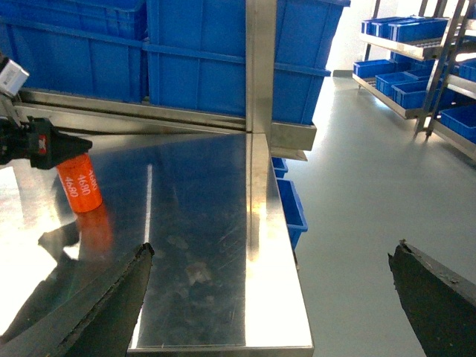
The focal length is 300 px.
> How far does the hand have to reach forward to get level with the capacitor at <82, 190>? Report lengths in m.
0.308 meters in the pointing direction.
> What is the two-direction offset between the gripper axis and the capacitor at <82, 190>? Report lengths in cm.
Shift 25.8 centimeters left and 16.4 centimeters down.
